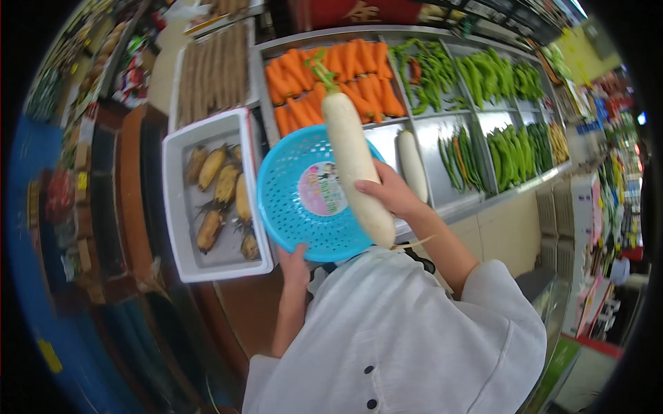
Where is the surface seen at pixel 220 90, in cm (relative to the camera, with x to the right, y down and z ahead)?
(-43.4, -46.6, 64.6)

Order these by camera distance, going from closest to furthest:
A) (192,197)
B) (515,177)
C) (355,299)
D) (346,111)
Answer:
(346,111)
(355,299)
(192,197)
(515,177)

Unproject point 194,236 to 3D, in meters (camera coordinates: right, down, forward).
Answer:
(-0.484, 0.093, 0.623)

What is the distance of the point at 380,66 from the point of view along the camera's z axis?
0.653 metres

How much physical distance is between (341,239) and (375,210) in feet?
0.736

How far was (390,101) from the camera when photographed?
0.684m

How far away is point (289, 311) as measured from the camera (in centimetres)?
42.6

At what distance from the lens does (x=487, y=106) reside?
728 millimetres

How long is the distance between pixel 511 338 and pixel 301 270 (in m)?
0.407

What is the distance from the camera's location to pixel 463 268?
1.110 feet

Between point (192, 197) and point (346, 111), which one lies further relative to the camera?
point (192, 197)

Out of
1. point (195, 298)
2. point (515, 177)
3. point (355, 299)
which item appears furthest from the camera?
point (195, 298)

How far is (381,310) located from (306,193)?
378 millimetres

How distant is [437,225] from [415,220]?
0.137 feet

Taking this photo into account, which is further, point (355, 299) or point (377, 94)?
point (377, 94)

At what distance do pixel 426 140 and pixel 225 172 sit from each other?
75.2cm

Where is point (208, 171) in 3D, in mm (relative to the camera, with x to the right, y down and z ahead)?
(-420, -131, 620)

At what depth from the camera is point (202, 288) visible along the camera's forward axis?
4.336 feet

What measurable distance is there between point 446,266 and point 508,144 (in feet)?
2.602

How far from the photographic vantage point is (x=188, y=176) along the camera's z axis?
2.068ft

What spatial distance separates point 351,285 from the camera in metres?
0.391

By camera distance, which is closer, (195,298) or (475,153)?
(475,153)

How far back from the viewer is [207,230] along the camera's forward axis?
2.027 ft
